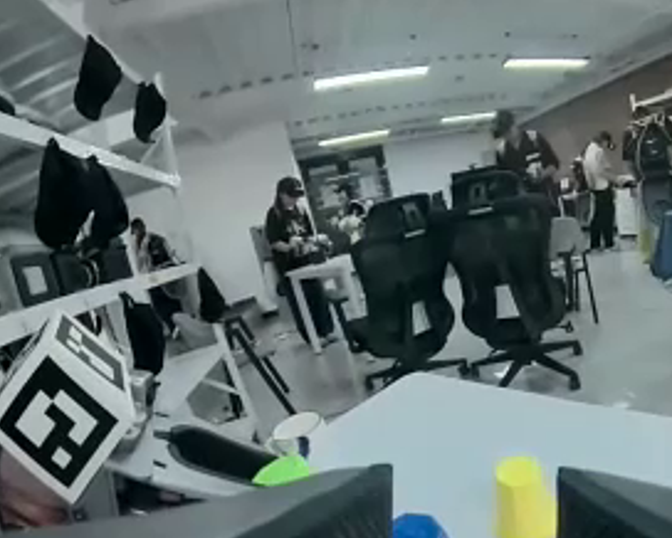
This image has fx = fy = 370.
Operator: I need to know if point (x=221, y=6) is closer than 1 m to the camera.
[A] No [B] Yes
Robot: [A] No
Operator: Distance of point (x=604, y=188) from the lens?
[A] 2.23 m [B] 3.83 m
Robot: [B] 3.83 m
Operator: Along the camera's optical axis, how much farther is point (x=487, y=351) than point (x=527, y=344)?
[A] 0.48 m [B] 0.75 m
Robot: [B] 0.75 m
Operator: How far is point (x=527, y=344) away from point (x=487, y=351)?
[A] 3.94 m [B] 1.34 m [C] 2.30 m [D] 0.78 m
Robot: [D] 0.78 m
Operator: how far between point (x=394, y=270) and point (x=505, y=312)
[A] 0.53 m [B] 0.24 m
Robot: [A] 0.53 m
